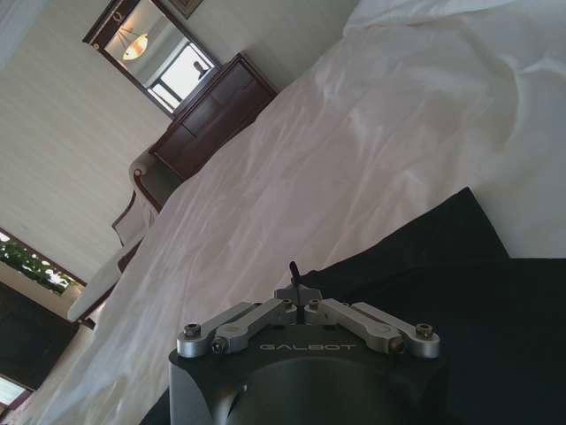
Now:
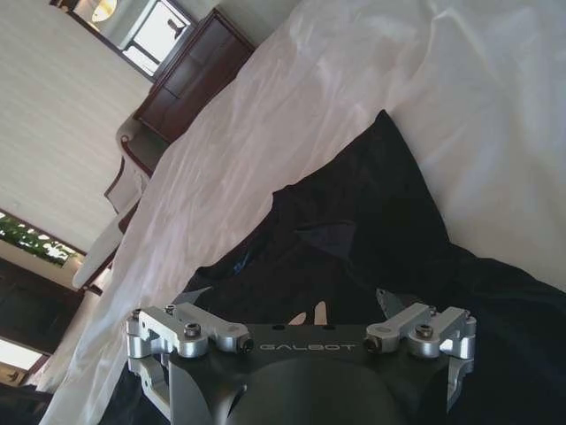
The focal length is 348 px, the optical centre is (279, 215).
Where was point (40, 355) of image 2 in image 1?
[23, 390]
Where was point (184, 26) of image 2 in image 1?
[209, 68]
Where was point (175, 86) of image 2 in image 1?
[194, 124]
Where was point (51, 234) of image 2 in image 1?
[54, 261]
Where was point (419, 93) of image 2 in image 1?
[516, 172]
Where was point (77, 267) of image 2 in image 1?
[76, 296]
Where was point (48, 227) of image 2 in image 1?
[51, 254]
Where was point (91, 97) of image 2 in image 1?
[110, 129]
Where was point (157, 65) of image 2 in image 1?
[179, 103]
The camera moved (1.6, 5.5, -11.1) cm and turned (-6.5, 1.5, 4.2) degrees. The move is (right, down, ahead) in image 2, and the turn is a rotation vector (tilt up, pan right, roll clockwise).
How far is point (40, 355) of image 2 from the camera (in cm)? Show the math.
In image 1: (23, 390)
Lens distortion: small
Corrected for the turn = (23, 390) rotated by (6.5, -1.5, -4.2) degrees = (34, 363)
Parallax in y = 363 - 355 = 8 px, too small to triangulate
Depth ~ 401.1 cm
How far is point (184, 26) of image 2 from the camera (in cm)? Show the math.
In image 1: (209, 68)
Lens distortion: small
Corrected for the turn = (209, 68) rotated by (6.5, -1.5, -4.2) degrees = (182, 24)
Parallax in x = 182 - 184 = -2 px, too small to triangulate
Depth ~ 305.0 cm
